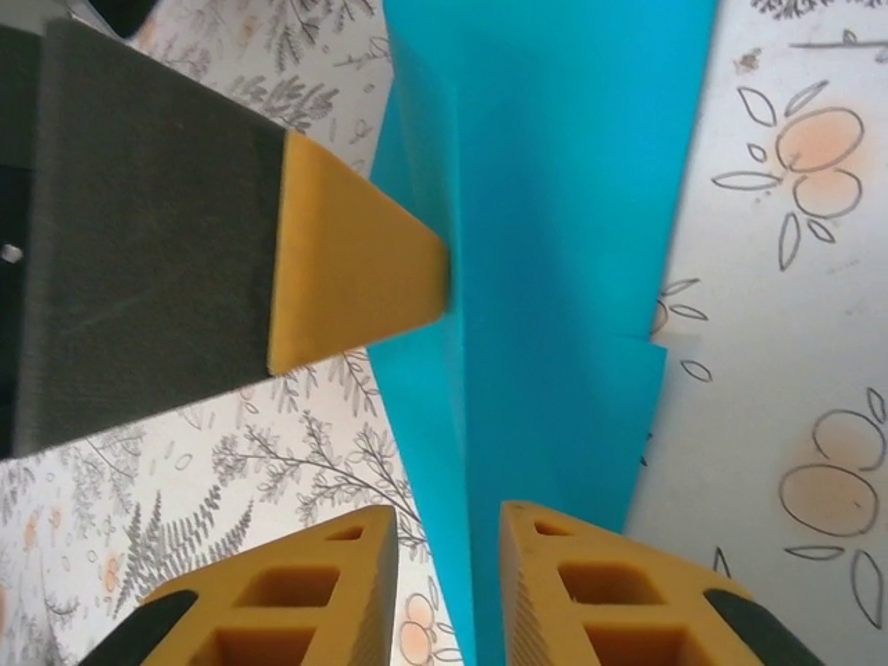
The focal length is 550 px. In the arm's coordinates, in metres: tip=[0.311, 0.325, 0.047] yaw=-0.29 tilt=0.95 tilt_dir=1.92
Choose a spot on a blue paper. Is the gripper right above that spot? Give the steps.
Blue paper: at (537, 128)
Going straight down, the gripper lands at: (541, 518)
Error right in the image ≈ 0.010 m
Error up in the image ≈ 0.085 m
Image right, in the arm's axes = (cos(yaw), sin(yaw)) = (cos(-0.29), sin(-0.29)) = (0.958, -0.286)
Image up, in the arm's axes = (-sin(yaw), cos(yaw)) = (0.286, 0.958)
Move = error right × image right + error up × image up = 0.010 × (0.958, -0.286) + 0.085 × (0.286, 0.958) = (0.034, 0.079) m
Goal = tip + move = (0.311, 0.325) + (0.034, 0.079) = (0.345, 0.404) m
Length of the move = √(0.034² + 0.079²) = 0.086 m
Lined up (within 0.02 m)? 0.086 ≥ 0.02, so no
